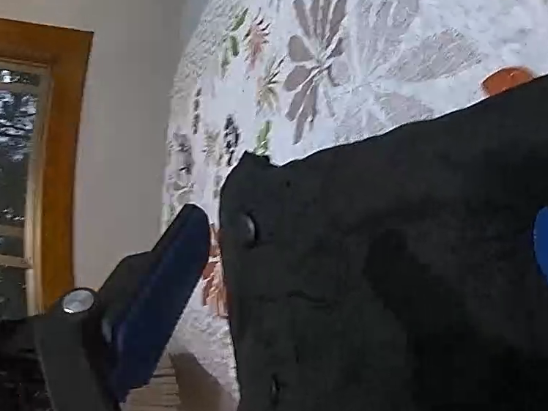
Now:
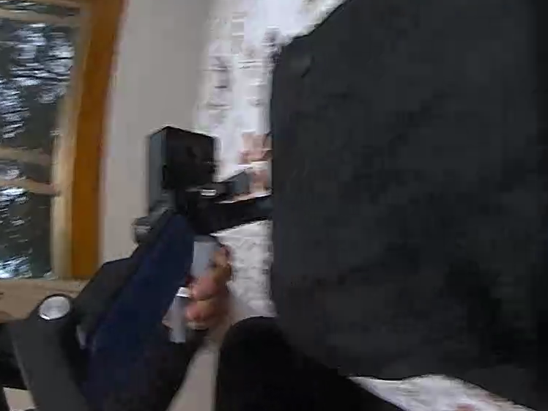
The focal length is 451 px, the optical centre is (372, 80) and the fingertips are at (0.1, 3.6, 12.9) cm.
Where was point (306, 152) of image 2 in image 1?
[267, 309]
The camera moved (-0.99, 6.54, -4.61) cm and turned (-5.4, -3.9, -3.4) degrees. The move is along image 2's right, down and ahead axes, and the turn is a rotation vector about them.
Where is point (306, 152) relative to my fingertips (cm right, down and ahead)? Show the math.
In image 1: (267, 309)
Lens distortion: too large to triangulate
Estimated depth: about 26.2 cm
Right of the camera = (x - centre x) * depth / focal length = (306 - 372) * 26.2 / 451 = -3.8 cm
Down from the camera = (y - centre y) * depth / focal length = (152 - 80) * 26.2 / 451 = 4.2 cm
From the fingertips = (right, down, depth) - fingertips = (-3.8, 4.2, 26.2) - (0.1, 3.6, 12.9) = (-3.9, 0.6, 13.3) cm
Is that point where the fingertips would close? no
